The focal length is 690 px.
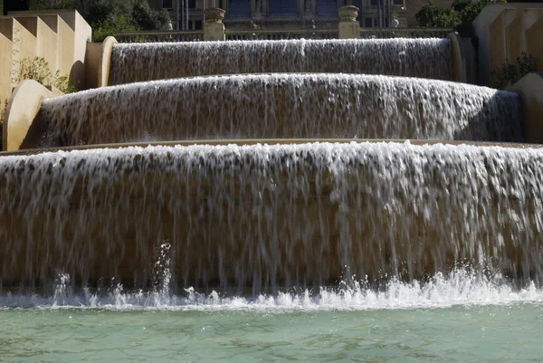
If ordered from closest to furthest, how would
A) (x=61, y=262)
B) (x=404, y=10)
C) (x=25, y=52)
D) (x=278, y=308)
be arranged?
(x=278, y=308) → (x=61, y=262) → (x=25, y=52) → (x=404, y=10)

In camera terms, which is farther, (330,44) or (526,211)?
(330,44)

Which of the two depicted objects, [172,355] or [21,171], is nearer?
[172,355]

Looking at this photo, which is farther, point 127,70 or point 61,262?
point 127,70

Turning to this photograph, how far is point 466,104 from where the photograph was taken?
1077 cm

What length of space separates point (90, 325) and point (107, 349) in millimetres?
938

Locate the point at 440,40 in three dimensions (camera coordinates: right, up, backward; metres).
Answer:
(3.68, 3.08, -15.04)

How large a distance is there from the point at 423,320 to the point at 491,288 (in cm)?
180

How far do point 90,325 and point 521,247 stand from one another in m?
4.27

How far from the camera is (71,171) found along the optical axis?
6793mm

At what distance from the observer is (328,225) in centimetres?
661

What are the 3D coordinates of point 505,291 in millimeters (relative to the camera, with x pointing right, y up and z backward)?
(2177, -1019, -6422)

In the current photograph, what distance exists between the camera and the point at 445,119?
1058 centimetres

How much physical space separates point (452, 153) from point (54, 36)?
9.93 m

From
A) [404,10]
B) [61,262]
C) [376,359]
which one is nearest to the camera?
[376,359]

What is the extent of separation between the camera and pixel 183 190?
21.7 ft

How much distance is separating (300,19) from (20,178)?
162ft

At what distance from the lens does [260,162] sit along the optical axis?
657 centimetres

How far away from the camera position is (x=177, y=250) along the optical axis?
663 centimetres

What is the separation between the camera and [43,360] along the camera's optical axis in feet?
12.4

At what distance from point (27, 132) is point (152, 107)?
92.6 inches

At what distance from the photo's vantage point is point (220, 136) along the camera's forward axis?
34.2ft

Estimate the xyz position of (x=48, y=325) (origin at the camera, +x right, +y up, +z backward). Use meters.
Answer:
(-1.60, -1.03, -4.96)
